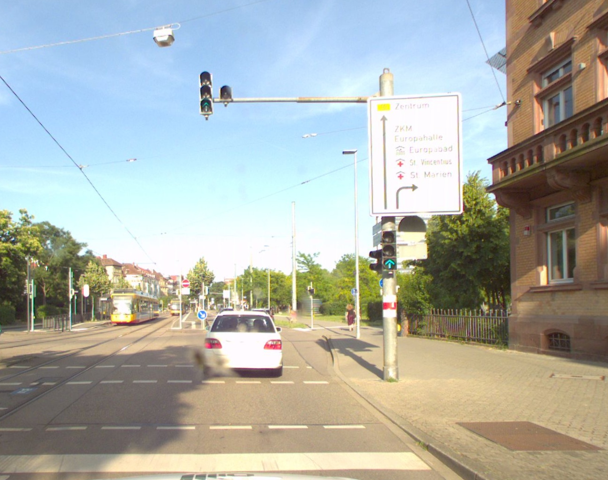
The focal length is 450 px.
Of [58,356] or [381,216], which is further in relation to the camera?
[58,356]

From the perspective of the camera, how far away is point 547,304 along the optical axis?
13.9 metres

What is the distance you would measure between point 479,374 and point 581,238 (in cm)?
501

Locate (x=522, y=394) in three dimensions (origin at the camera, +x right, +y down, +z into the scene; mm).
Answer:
(3412, 2512, 7970)

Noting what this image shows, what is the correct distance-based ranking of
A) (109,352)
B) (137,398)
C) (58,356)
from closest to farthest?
1. (137,398)
2. (58,356)
3. (109,352)

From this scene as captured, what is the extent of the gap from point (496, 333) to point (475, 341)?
1214 mm

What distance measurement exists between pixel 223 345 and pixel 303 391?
6.07 ft

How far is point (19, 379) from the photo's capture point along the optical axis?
8.46 meters

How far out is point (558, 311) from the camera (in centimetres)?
1344

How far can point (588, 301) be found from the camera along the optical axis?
1260 centimetres

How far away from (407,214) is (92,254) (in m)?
64.2

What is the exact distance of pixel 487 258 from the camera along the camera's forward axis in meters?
39.5

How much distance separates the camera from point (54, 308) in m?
57.9

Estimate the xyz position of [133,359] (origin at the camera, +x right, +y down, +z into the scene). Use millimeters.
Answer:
(-4994, 3405, 12213)

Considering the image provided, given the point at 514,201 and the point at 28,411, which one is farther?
the point at 514,201

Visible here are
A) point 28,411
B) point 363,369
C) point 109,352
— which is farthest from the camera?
point 109,352

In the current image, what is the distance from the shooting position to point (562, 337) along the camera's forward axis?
44.4 feet

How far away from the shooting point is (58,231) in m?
60.5

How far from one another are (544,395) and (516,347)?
7285 mm

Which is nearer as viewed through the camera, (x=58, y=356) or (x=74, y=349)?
(x=58, y=356)

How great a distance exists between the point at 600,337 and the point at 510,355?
6.73 feet

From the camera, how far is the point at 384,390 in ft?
27.7

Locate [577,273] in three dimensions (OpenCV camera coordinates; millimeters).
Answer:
(6589, 935, 12999)
